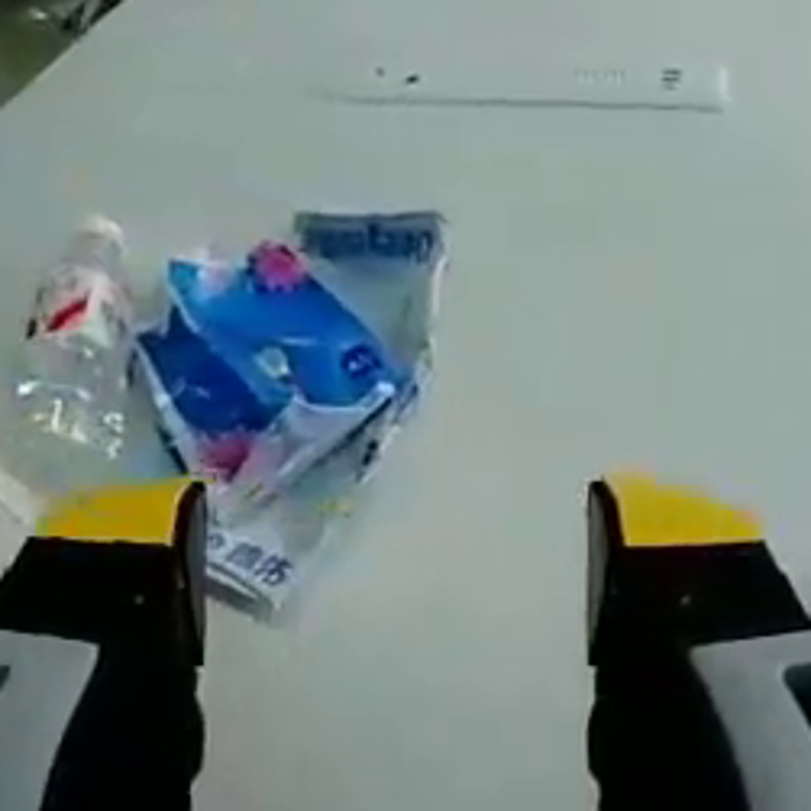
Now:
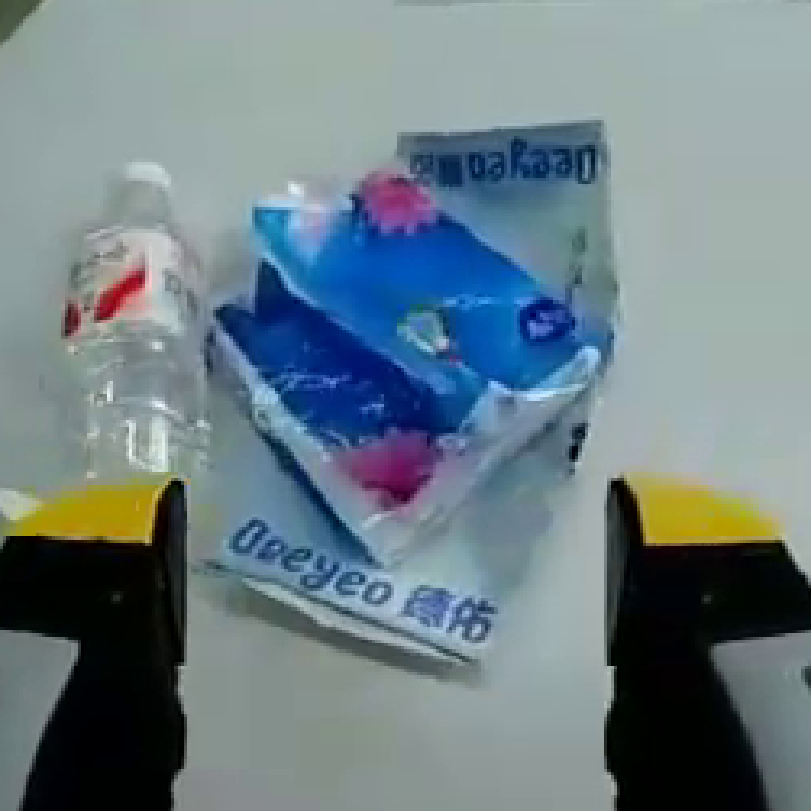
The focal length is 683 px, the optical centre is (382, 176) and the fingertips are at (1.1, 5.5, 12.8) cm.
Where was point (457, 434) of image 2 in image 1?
[269, 434]
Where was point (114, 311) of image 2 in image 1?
[61, 327]
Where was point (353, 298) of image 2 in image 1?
[228, 333]
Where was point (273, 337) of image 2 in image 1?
[174, 357]
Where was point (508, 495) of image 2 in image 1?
[316, 486]
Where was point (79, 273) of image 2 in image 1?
[42, 295]
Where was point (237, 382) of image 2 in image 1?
[148, 389]
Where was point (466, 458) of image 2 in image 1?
[277, 452]
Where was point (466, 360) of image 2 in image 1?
[299, 384]
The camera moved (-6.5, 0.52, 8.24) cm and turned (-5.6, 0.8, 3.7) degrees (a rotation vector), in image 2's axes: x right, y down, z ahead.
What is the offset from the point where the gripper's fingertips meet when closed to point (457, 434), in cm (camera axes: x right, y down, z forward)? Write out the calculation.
In image 1: (269, 434)
Lens distortion: large, but it mostly cancels out here
Corrected for the turn = (269, 434) rotated by (5.6, -0.8, -3.7) degrees = (277, 367)
Disparity in x = 277 - 457 = -180 px
Pixels from centre = 277 - 382 = -105 px
Depth = (focal length × move right - pixels from centre × move ahead) / disparity = (683 × (-6.5) - (-105) × 8.24) / (-180) = (-4439.5 - (-865.2)) / (-180) = -3574.3 / (-180) = 19.9 cm
Right of the camera ≈ 2.3 cm
Down from the camera ≈ 8.0 cm
From the fingertips = (right, down, depth) - fingertips = (2.3, 8.0, 19.9) - (1.1, 5.5, 12.8) = (1.2, 2.5, 7.1) cm
If I closed now, would that point be between the fingertips? no
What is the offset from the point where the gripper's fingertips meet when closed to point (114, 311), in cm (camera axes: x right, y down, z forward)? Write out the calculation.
In image 1: (61, 327)
Lens distortion: too large to triangulate
Estimated depth ≈ 24.2 cm
Right of the camera ≈ -10.2 cm
Down from the camera ≈ 5.1 cm
From the fingertips = (right, down, depth) - fingertips = (-10.2, 5.1, 24.2) - (1.1, 5.5, 12.8) = (-11.3, -0.4, 11.4) cm
If I closed now, would that point be between the fingertips? no
